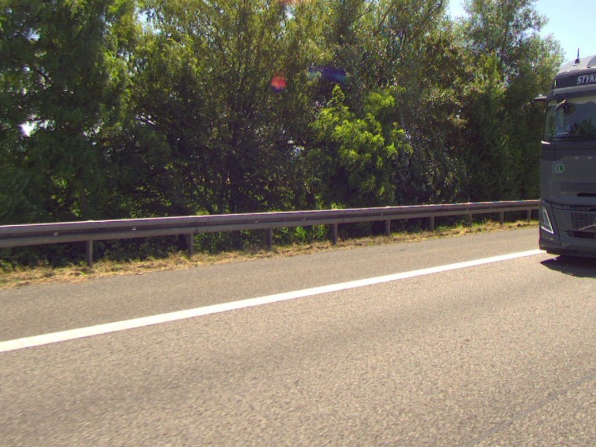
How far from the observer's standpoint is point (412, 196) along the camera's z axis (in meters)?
20.4

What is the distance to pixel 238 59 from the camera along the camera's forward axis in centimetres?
1471

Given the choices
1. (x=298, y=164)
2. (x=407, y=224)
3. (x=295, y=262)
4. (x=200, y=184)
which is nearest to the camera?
(x=295, y=262)

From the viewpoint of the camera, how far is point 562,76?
36.1ft

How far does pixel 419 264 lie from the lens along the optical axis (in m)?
10.0

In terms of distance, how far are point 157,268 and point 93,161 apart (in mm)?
3714

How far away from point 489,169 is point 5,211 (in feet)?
61.5

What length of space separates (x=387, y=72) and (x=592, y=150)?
10.8 metres

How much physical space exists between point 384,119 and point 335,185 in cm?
419

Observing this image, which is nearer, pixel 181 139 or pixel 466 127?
pixel 181 139

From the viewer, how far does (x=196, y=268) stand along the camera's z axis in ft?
30.9

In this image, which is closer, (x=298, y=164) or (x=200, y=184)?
(x=200, y=184)

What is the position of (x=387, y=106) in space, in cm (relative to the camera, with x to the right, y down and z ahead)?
(271, -345, 1744)

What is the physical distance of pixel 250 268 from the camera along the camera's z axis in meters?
9.43

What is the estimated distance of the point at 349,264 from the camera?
999 centimetres

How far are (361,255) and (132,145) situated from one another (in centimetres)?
602

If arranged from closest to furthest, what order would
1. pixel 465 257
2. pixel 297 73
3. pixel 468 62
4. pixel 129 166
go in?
pixel 465 257 < pixel 129 166 < pixel 297 73 < pixel 468 62

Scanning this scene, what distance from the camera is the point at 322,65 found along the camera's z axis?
60.2 feet

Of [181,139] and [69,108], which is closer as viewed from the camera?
[69,108]

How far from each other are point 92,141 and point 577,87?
1024 centimetres

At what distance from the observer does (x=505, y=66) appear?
25.8m

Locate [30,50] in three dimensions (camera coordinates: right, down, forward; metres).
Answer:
(-5.35, -3.30, 10.87)

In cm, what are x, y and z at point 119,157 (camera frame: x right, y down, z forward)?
(-418, -147, 1304)
